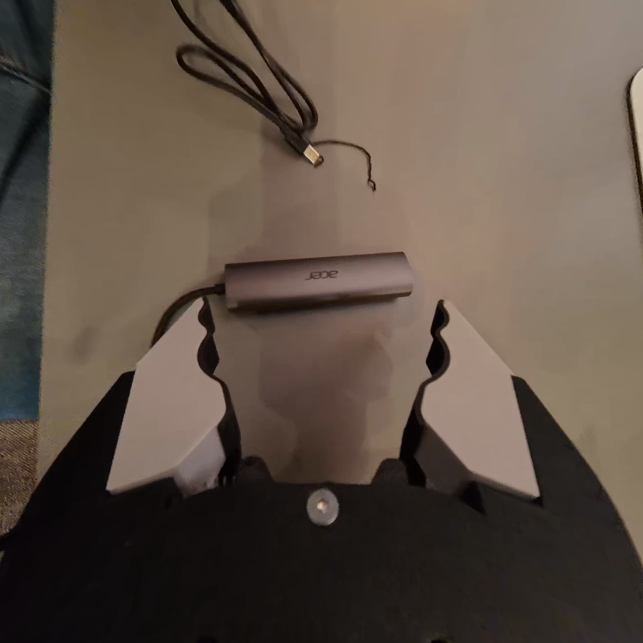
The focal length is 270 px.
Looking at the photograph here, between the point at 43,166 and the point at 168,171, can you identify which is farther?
the point at 43,166

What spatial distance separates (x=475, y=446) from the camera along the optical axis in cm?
6.4

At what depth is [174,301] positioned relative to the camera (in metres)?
0.159

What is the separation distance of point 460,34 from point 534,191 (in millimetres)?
128

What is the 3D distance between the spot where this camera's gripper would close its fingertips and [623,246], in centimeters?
23.9

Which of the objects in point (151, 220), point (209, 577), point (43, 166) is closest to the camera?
point (209, 577)

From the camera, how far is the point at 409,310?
7.09 inches

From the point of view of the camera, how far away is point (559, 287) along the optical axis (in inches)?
7.72

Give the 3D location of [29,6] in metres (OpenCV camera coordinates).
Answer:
(-0.197, -0.212, 0.182)

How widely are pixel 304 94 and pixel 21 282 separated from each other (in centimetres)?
22.3

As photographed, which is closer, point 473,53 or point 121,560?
point 121,560

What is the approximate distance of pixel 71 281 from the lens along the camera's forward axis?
15.3cm

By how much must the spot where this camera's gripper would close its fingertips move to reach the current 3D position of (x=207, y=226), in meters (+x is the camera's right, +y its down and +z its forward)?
(-0.070, -0.044, 0.013)

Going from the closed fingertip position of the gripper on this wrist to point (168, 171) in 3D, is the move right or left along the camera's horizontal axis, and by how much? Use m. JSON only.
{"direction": "left", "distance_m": 0.094}

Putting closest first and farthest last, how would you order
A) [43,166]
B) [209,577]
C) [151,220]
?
[209,577] → [151,220] → [43,166]

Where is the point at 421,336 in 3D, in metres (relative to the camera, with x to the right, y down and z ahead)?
(0.067, 0.010, 0.180)

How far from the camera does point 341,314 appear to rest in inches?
6.84

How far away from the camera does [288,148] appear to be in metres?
0.176

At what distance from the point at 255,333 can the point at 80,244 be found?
0.111m

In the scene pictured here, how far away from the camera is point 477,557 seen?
44 millimetres

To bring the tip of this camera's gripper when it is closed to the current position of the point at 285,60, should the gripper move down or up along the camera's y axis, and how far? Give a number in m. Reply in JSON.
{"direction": "up", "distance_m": 0.159}

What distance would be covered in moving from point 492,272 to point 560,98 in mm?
151

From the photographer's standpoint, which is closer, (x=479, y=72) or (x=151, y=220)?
(x=151, y=220)

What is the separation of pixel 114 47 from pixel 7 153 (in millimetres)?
96

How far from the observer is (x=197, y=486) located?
0.065 meters

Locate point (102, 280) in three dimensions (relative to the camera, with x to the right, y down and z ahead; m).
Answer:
(-0.127, -0.024, 0.156)

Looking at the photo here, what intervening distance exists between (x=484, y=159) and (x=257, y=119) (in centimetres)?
16.1
